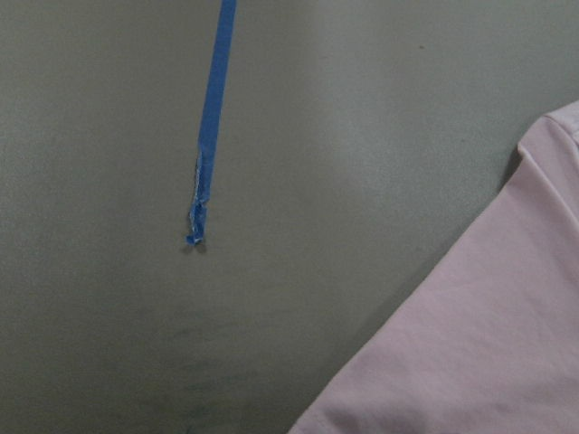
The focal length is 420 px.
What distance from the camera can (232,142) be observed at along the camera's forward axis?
224 mm

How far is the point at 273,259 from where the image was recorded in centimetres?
19.5

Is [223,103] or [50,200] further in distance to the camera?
[223,103]

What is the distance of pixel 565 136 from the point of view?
22.9 cm

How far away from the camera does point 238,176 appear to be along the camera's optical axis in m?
0.214

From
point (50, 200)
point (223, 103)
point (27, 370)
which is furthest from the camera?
point (223, 103)

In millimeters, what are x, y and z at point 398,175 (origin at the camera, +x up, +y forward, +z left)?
(22, 217, -56)

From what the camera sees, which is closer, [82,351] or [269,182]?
[82,351]

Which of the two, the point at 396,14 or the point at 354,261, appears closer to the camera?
the point at 354,261

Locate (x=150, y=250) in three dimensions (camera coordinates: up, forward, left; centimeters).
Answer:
(-1.5, 19.5, 6.5)

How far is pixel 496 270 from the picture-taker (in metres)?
0.194

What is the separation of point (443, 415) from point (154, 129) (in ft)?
0.634

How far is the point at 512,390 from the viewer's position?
170 mm

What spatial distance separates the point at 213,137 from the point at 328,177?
6.5cm

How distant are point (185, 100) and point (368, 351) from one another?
0.537 ft

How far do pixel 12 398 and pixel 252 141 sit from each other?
15.6 cm

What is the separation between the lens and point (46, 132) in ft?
0.737

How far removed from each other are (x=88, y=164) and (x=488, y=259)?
7.99 inches

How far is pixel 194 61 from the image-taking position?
9.81 inches

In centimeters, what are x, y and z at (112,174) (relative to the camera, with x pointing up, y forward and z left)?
(2.3, 21.3, 9.0)

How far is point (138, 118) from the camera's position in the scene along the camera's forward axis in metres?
0.229

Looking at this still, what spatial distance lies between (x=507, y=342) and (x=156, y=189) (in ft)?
0.578

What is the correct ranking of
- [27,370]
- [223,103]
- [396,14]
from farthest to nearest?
1. [396,14]
2. [223,103]
3. [27,370]
